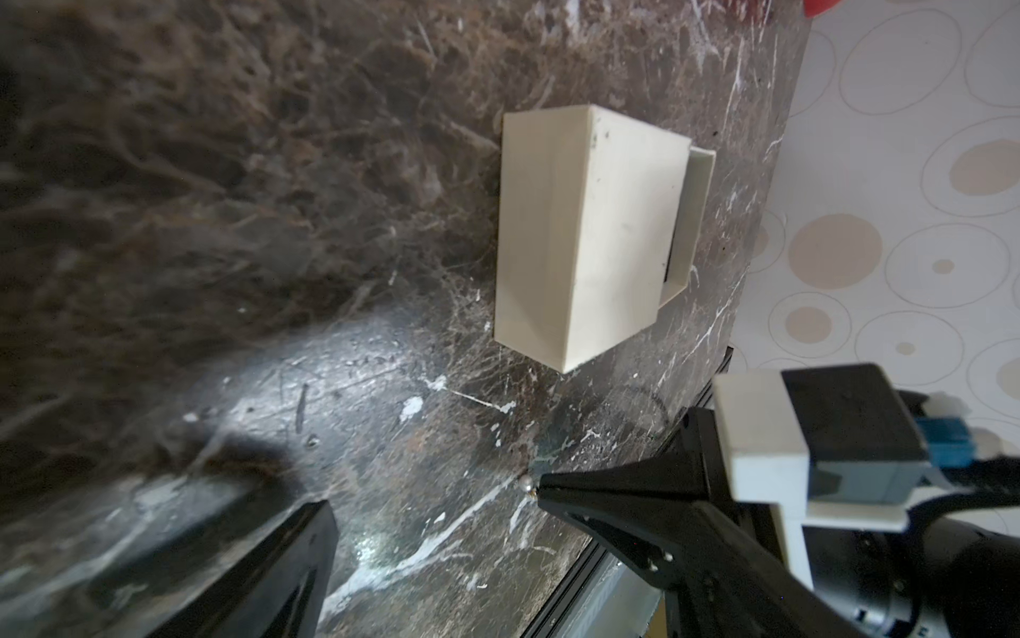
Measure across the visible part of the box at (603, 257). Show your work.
True size ≈ 7.7 cm
Opposite edges: (599, 353), (610, 111)
Size in pixels = sqrt((610 - 599)^2 + (353 - 111)^2) = 242 px
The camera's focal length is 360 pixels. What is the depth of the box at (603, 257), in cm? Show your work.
Distance from the camera = focal length * true size / size in pixels = 360 * 7.7 / 242 = 11.5 cm
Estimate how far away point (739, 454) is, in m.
0.106
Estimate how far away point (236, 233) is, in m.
0.076
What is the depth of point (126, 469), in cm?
7.3
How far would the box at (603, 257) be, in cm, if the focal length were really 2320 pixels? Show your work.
Distance from the camera = focal length * true size / size in pixels = 2320 * 7.7 / 242 = 73.8 cm
